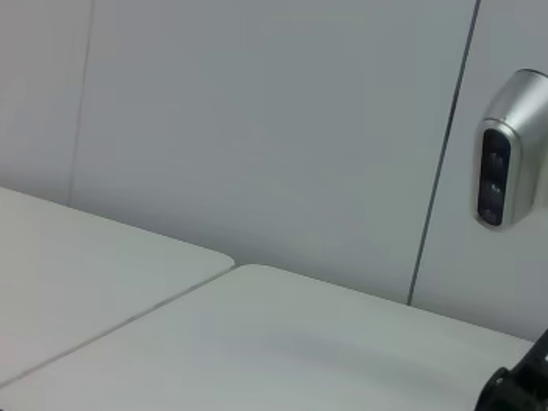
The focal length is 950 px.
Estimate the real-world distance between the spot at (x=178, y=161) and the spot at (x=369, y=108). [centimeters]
20.4
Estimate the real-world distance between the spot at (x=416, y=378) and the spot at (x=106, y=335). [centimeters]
23.1
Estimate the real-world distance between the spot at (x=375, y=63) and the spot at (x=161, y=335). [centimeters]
34.4
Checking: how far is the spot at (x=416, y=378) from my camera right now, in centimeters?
71.2
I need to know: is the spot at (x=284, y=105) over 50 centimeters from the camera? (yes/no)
Yes.
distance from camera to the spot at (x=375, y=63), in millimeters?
891
